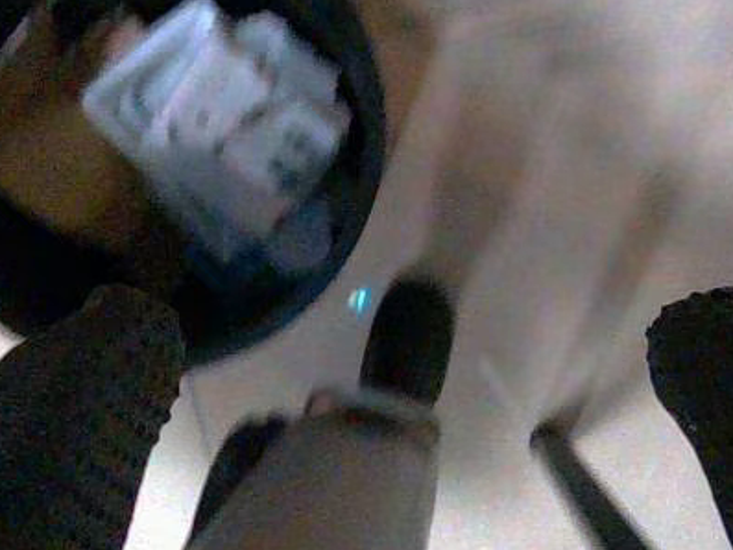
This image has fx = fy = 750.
- closest between point (641, 187) and point (414, 423): Point (414, 423)
- estimated depth of point (652, 196): 23.6 inches
- measured depth of point (656, 235): 23.6 inches
- depth reading for point (449, 275): 24.3 inches
- point (15, 126) distance to camera: 18.3 inches
